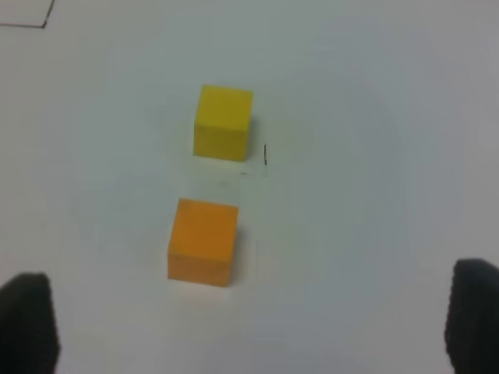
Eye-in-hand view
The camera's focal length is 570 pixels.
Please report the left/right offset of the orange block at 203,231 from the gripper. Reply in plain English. 0.011 metres left, roughly.
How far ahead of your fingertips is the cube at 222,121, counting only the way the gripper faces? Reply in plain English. Roughly 0.300 metres.
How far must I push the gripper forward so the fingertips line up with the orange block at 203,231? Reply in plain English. Roughly 0.220 metres ahead of the tips.
